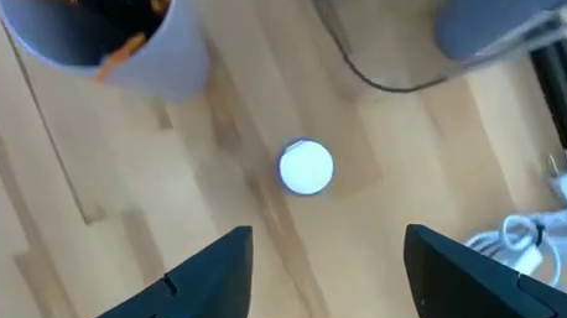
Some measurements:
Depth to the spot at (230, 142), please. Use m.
0.306 m
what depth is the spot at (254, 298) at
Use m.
0.302 m
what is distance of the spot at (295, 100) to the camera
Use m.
0.306 m
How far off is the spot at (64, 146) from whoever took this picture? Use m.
0.305 m
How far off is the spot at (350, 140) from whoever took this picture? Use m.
0.306 m
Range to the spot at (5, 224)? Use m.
0.304 m
